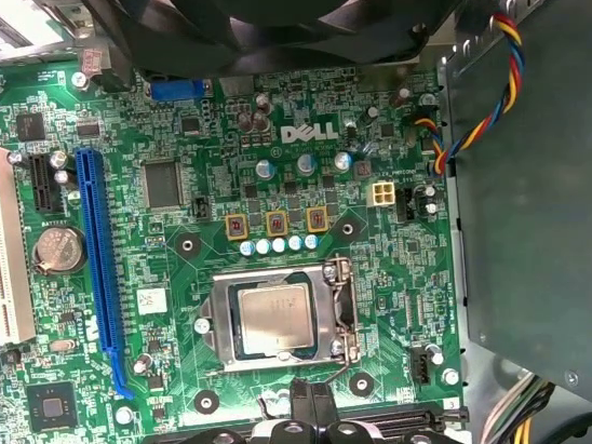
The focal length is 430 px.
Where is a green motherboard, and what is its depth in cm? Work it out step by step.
Pixel: (265, 193)
Opposite edges: (29, 287), (451, 254)
Apparent size = sqrt((451 - 29)^2 + (287 - 254)^2) = 423 px
Physical size: about 19.9 cm
Distance from the camera = focal length * physical size / apparent size = 430 * 19.9 / 423 = 20.2 cm
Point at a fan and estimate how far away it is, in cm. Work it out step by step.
Pixel: (174, 37)
Opposite edges: (110, 37), (427, 37)
Apparent size = 427 - 110 = 317 px
Physical size: about 9.3 cm
Distance from the camera = focal length * physical size / apparent size = 430 * 9.3 / 317 = 12.6 cm
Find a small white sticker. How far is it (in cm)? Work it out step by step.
Pixel: (149, 298)
Opposite edges: (138, 302), (165, 299)
Apparent size = sqrt((165 - 138)^2 + (302 - 299)^2) = 27 px
Physical size: about 1.3 cm
Distance from the camera = focal length * physical size / apparent size = 430 * 1.3 / 27 = 20.7 cm
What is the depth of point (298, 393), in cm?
15.0
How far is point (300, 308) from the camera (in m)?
0.197
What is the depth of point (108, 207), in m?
0.196
